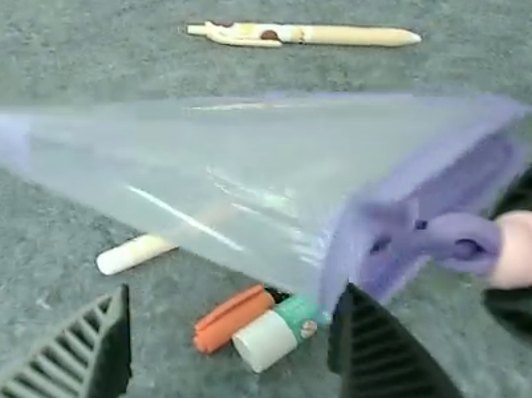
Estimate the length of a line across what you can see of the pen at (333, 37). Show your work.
True size ≈ 14.5 cm
Opposite edges: (187, 32), (419, 40)
Apparent size = √((419 - 187)² + (40 - 32)²) = 232 px
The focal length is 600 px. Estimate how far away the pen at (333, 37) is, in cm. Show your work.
Depth = focal length × true size / apparent size = 600 × 14.5 / 232 = 37.5 cm
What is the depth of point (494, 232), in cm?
11.1
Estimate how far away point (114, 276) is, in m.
0.296
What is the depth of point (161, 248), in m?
0.297
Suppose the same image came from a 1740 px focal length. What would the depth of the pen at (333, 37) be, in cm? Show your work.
Depth = focal length × true size / apparent size = 1740 × 14.5 / 232 = 108.8 cm
